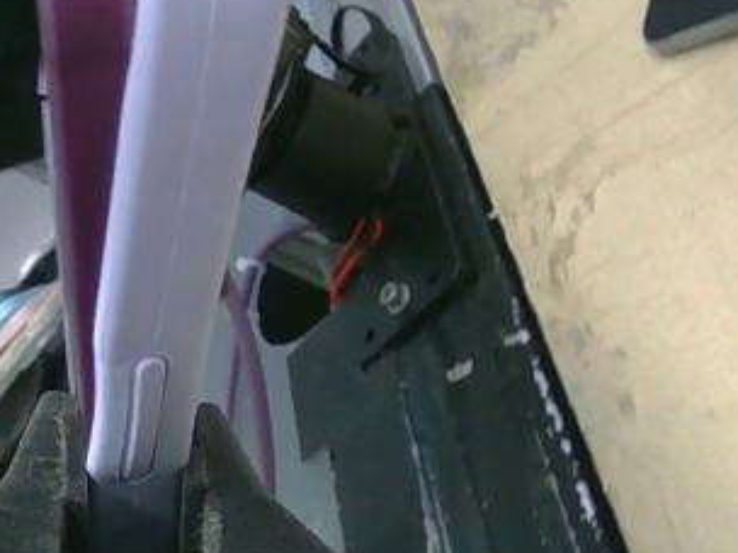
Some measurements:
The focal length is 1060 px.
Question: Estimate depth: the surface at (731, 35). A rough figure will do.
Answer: 39 centimeters.

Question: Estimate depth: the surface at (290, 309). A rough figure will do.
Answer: 54 centimeters.

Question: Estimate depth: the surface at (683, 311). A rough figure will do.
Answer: 36 centimeters.

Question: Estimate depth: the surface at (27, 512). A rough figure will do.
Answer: 9 centimeters.

